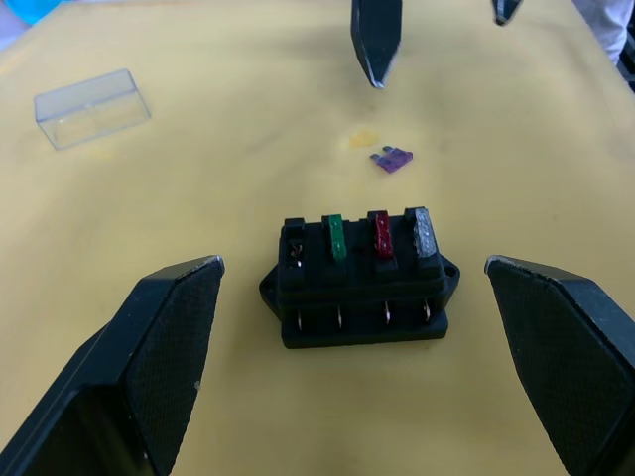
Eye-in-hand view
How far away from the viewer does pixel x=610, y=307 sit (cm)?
6.8 centimeters
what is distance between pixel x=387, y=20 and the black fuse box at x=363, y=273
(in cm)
14.3 centimeters
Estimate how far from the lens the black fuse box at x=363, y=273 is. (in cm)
14.0 centimeters
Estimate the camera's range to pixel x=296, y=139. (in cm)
23.7 centimeters
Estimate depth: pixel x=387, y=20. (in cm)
20.4 centimeters
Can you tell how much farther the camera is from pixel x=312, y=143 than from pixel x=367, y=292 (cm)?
9.6 centimeters
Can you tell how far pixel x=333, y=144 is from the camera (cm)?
23.1 centimeters
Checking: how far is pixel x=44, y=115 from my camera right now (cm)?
23.8 centimeters
